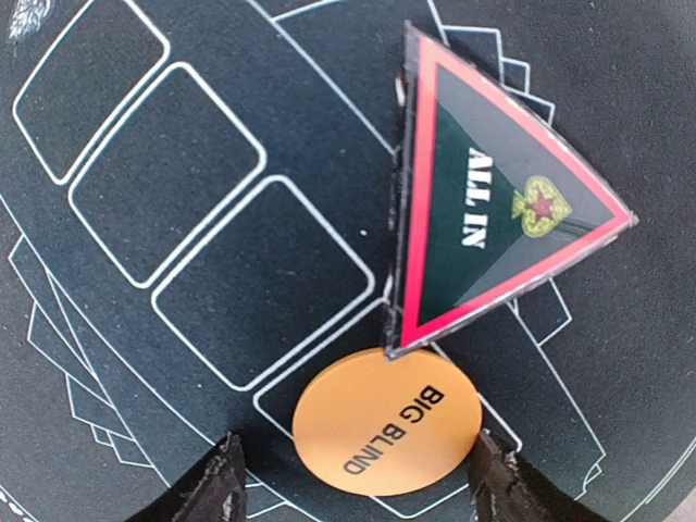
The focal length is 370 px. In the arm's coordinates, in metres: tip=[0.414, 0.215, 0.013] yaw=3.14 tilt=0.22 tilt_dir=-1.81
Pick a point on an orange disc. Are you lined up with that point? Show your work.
Orange disc: at (383, 429)
Where the gripper would land: (359, 456)
Offset right in the image ≈ 0.005 m
Offset up in the image ≈ 0.015 m
Image right, in the arm's axes = (cos(yaw), sin(yaw)) = (cos(3.14), sin(3.14)) = (-1.000, 0.002)
Image up, in the arm's axes = (-sin(yaw), cos(yaw)) = (-0.002, -1.000)
Move = offset right × image right + offset up × image up = 0.005 × (-1.000, 0.002) + 0.015 × (-0.002, -1.000) = (-0.005, -0.015) m
New position = tip + move = (0.414, 0.215) + (-0.005, -0.015) = (0.409, 0.200) m
Length of the move = √((-0.005)² + (-0.015)²) = 0.016 m
Lined up (within 0.02 m)? 0.016 < 0.02, so yes
